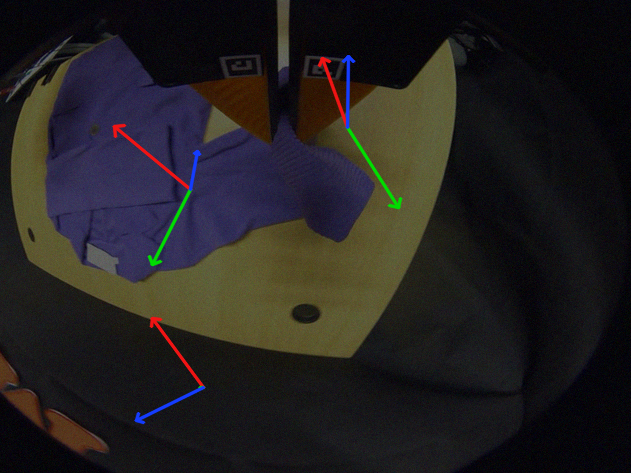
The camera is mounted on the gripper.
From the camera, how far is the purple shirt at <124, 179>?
I'd say 0.264 meters.

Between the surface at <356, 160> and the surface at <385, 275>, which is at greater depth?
It would be the surface at <385, 275>.

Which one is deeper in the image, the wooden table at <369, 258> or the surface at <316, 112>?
The wooden table at <369, 258> is the farther one.

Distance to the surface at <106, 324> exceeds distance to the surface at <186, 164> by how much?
Estimated 0.064 meters.

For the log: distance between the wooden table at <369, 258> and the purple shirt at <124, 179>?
roughly 0.420 meters

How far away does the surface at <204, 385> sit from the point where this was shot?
I'd estimate 0.306 meters.

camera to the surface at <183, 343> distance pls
Roughly 0.393 meters from the viewpoint.

